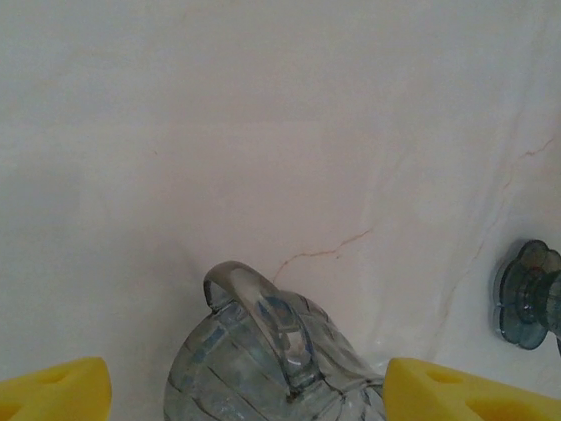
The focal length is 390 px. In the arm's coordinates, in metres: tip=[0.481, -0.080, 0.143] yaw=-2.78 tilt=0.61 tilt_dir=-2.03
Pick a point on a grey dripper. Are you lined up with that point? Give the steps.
Grey dripper: at (271, 393)
Going straight down, the gripper lands at: (142, 292)
Offset right in the picture ≈ 0.034 m
Offset up in the picture ≈ -0.031 m
Picture right, in the arm's axes = (cos(yaw), sin(yaw)) = (cos(-2.78), sin(-2.78)) = (-0.935, -0.354)
Picture up, in the arm's axes = (-sin(yaw), cos(yaw)) = (0.354, -0.935)
Move = offset right × picture right + offset up × picture up = 0.034 × (-0.935, -0.354) + (-0.031) × (0.354, -0.935) = (-0.043, 0.017) m
Goal = tip + move = (0.481, -0.080) + (-0.043, 0.017) = (0.438, -0.063) m
Distance to move = √((-0.043)² + 0.017²) = 0.046 m
Lined up (within 0.02 m)? 0.046 ≥ 0.02, so no
